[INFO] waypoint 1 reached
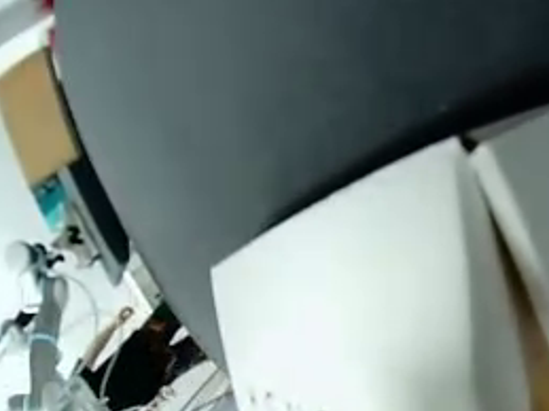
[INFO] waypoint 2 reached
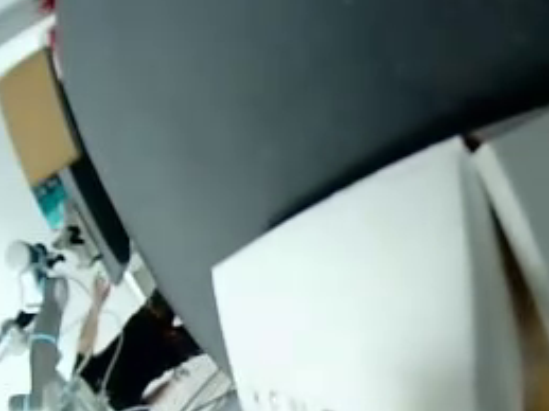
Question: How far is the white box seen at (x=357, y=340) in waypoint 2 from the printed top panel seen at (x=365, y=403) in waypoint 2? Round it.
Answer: Around 2 centimeters.

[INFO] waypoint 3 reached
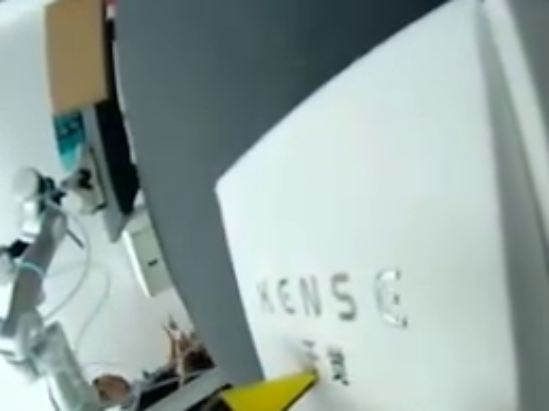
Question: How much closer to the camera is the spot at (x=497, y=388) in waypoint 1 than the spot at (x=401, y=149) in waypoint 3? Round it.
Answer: 3 centimeters.

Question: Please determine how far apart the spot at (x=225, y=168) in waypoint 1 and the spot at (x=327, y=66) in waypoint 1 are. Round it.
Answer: Around 12 centimeters.

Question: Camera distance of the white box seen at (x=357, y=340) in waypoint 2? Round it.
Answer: Around 11 centimeters.

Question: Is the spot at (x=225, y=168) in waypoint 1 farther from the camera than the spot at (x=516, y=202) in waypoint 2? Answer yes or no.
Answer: Yes.

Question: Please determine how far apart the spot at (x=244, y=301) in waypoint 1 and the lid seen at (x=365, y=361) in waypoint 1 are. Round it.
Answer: Around 10 centimeters.

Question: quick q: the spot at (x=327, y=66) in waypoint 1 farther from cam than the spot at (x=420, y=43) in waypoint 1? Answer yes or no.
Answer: Yes.

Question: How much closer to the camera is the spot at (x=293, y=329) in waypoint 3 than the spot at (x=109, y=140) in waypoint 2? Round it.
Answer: 36 centimeters.

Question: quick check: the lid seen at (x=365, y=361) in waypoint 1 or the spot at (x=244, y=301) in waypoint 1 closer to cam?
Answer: The lid seen at (x=365, y=361) in waypoint 1.

